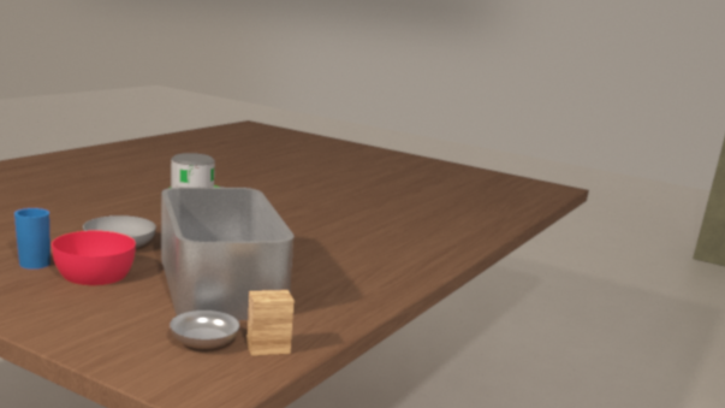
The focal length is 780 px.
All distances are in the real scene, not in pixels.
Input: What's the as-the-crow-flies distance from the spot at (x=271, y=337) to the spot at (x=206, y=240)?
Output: 35.7 centimetres.
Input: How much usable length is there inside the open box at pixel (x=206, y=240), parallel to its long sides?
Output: 24.8 centimetres.
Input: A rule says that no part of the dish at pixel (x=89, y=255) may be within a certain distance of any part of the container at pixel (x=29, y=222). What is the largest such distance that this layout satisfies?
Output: 1.7 centimetres.
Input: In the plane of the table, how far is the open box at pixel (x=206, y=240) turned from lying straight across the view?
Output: 71 deg.
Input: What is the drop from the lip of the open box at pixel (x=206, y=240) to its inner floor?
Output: 9.8 centimetres.
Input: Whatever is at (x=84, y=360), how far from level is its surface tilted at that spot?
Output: 0 deg.
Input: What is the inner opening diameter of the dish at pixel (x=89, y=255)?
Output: 10.9 centimetres.
